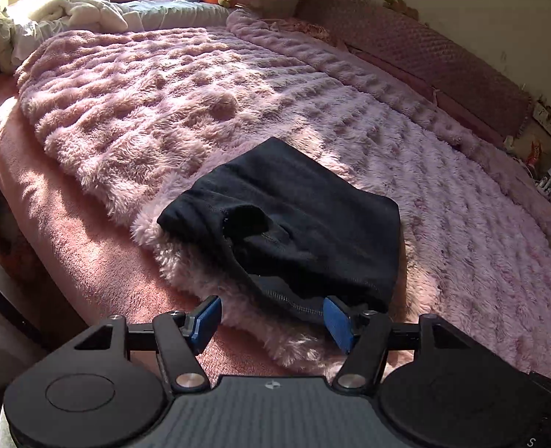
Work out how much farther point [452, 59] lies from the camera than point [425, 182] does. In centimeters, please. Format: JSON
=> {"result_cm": 91}
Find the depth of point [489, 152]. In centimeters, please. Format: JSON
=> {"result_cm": 76}
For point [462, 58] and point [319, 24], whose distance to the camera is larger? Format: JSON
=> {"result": "point [319, 24]"}
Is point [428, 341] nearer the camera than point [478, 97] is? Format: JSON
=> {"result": true}
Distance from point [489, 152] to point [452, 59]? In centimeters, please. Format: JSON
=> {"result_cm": 125}
